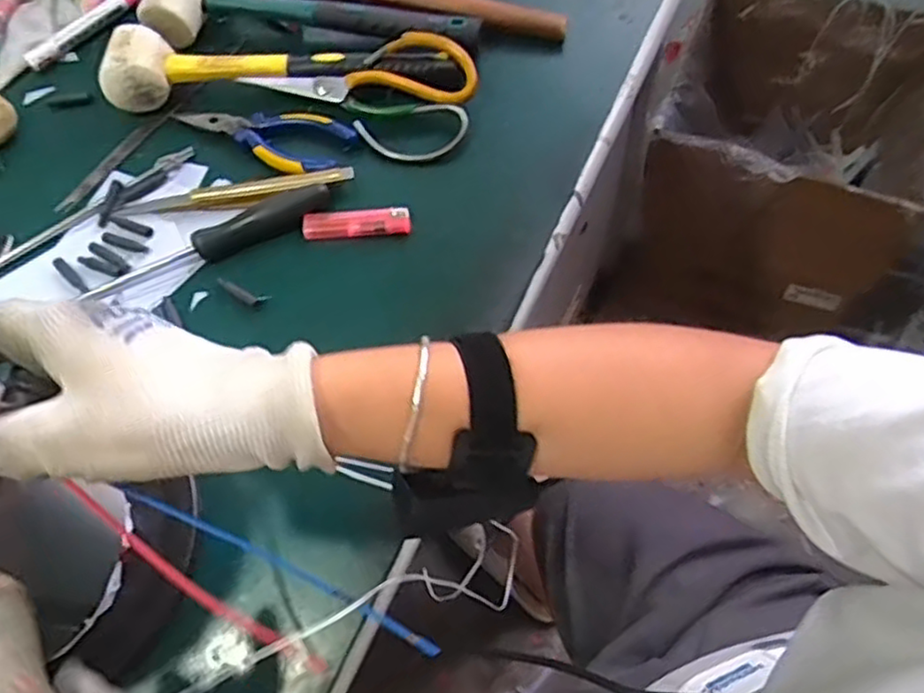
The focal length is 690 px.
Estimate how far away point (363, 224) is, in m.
0.51
